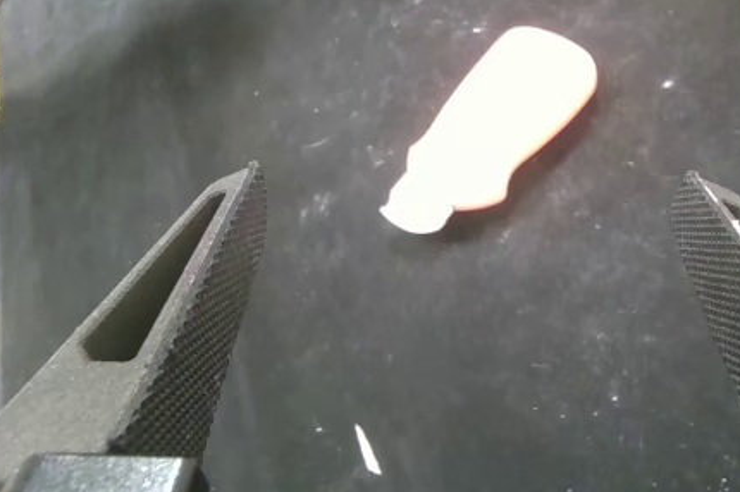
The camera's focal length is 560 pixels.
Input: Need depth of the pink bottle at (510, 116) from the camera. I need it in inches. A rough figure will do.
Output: 10
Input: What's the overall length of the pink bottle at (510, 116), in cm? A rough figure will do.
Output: 12
